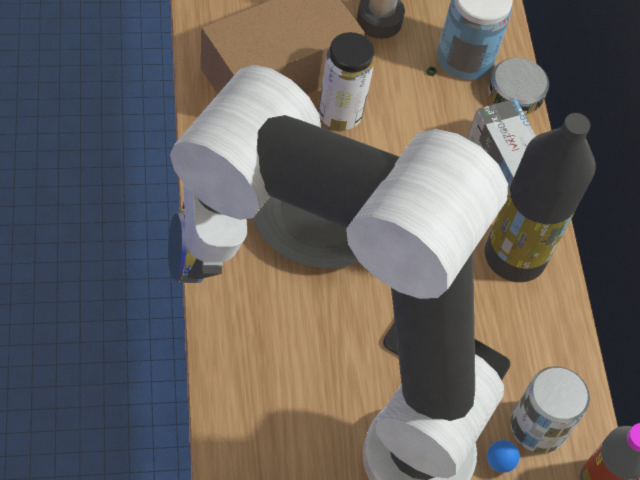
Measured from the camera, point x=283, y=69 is 5.7ft away.
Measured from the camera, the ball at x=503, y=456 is 5.0ft away.
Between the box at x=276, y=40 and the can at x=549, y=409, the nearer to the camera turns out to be the can.
